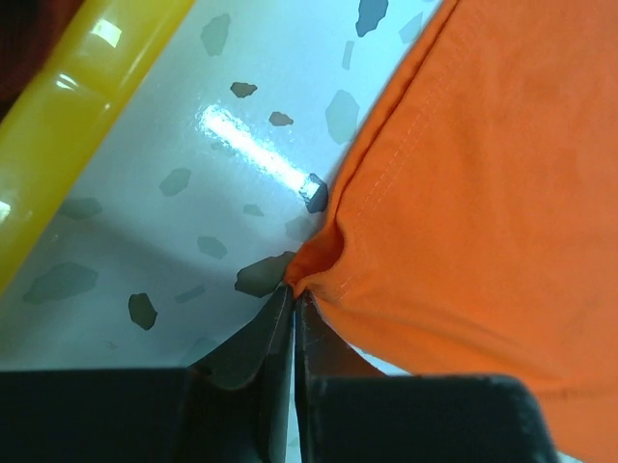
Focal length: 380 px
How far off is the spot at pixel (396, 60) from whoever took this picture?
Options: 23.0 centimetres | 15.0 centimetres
15.0 centimetres
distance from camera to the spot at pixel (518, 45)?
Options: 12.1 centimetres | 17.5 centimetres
17.5 centimetres
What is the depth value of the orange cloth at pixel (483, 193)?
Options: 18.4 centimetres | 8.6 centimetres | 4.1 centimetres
18.4 centimetres
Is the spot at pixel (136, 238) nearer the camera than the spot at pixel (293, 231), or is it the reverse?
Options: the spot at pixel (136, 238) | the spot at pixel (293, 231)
the spot at pixel (136, 238)
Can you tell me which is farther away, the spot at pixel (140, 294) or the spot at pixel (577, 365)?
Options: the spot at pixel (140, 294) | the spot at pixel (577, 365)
the spot at pixel (577, 365)
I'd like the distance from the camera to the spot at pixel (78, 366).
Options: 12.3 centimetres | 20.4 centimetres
12.3 centimetres
